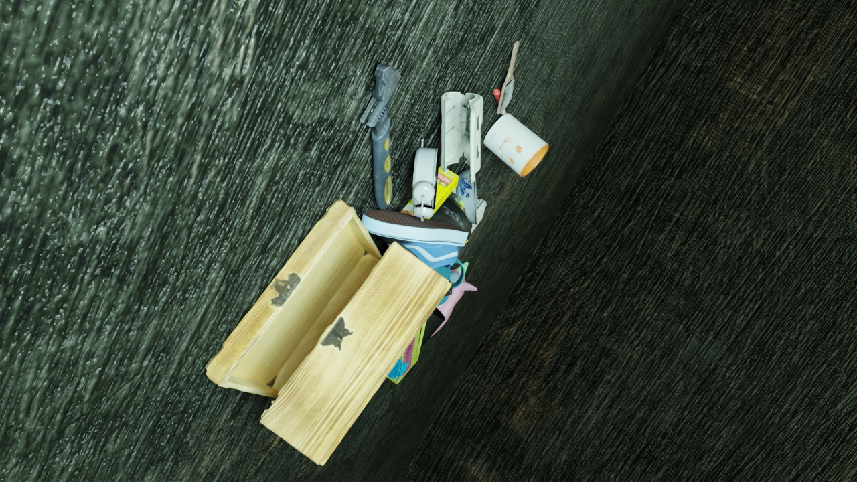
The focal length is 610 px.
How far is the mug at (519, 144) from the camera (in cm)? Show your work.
Edges: (492, 125), (538, 163)
True size parallel to the image plane ≈ 12.2 cm
Size in the image = √((538 − 492)² + (163 − 125)²) = 60 px
Depth = focal length × true size / size in the image = 610 × 12.2 / 60 = 124.0 cm
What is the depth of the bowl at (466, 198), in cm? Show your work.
Edges: (466, 169), (473, 224)
True size parallel to the image plane ≈ 11.0 cm
Size in the image = √((473 − 466)² + (224 − 169)²) = 55 px
Depth = focal length × true size / size in the image = 610 × 11.0 / 55 = 122.0 cm
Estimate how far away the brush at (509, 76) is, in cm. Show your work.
Edges: (519, 41), (499, 114)
True size parallel to the image plane ≈ 13.7 cm
Size in the image = √((519 − 499)² + (114 − 41)²) = 76 px
Depth = focal length × true size / size in the image = 610 × 13.7 / 76 = 110.0 cm
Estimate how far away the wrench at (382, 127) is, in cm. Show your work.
Edges: (388, 65), (378, 208)
True size parallel to the image plane ≈ 18.8 cm
Size in the image = √((388 − 378)² + (208 − 65)²) = 143 px
Depth = focal length × true size / size in the image = 610 × 18.8 / 143 = 80.2 cm
